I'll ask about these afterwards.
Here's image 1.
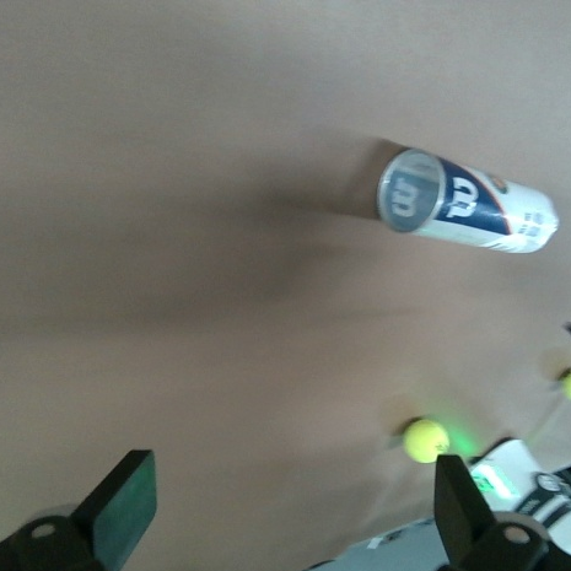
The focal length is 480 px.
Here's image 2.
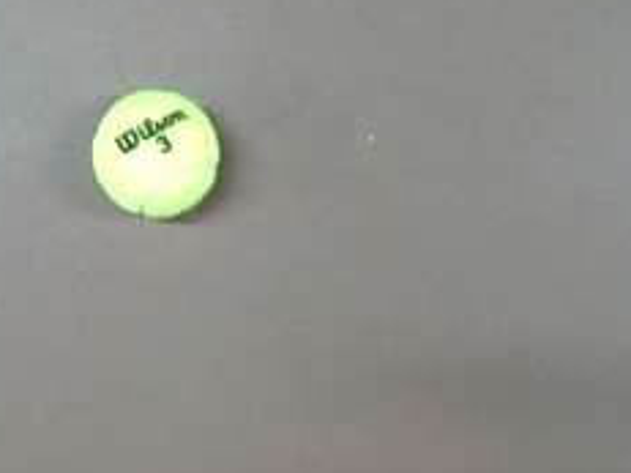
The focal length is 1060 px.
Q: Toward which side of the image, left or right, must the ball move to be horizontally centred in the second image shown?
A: right
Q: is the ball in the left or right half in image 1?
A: right
